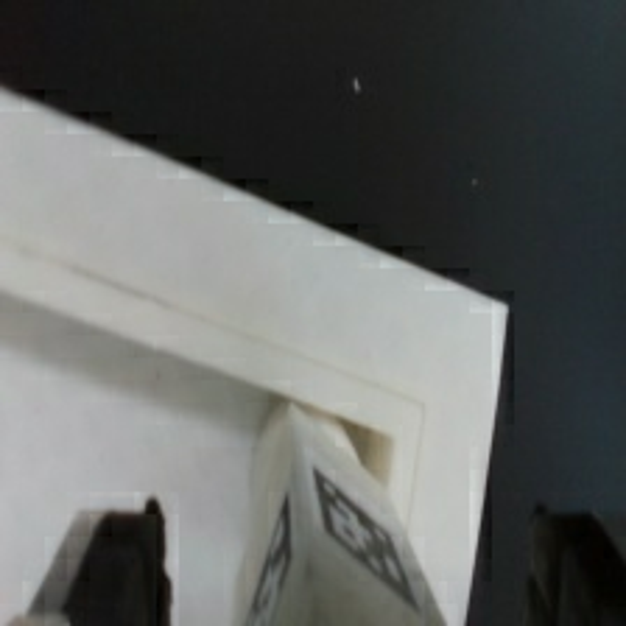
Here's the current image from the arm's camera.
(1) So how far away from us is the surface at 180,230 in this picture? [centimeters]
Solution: I'd estimate 11.1 cm.
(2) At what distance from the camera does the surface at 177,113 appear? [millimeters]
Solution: That's 135 mm.
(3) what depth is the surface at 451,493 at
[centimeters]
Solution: I'd say 12.3 cm.
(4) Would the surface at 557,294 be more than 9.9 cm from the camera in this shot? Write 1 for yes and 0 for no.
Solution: 1
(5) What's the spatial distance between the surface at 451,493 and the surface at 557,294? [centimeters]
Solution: Around 6.5 cm.
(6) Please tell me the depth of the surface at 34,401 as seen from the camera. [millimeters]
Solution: 132 mm or so.
